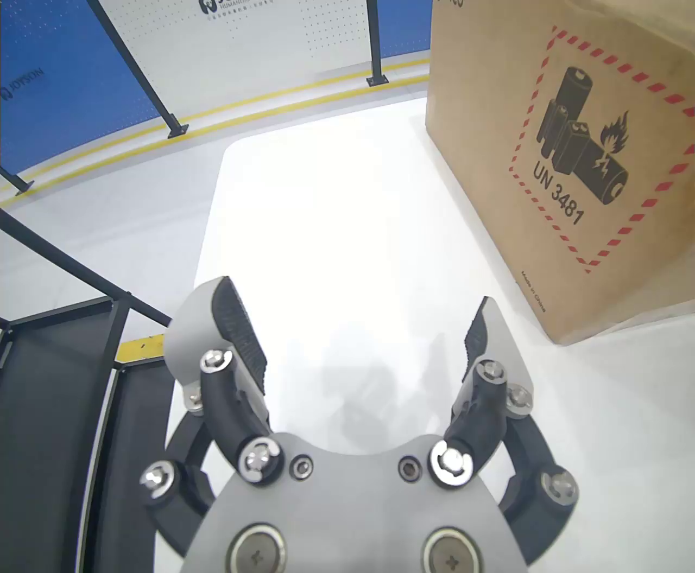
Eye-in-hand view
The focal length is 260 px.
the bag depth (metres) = not in this picture
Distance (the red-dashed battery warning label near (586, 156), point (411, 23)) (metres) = 2.152
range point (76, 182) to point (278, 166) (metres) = 2.311
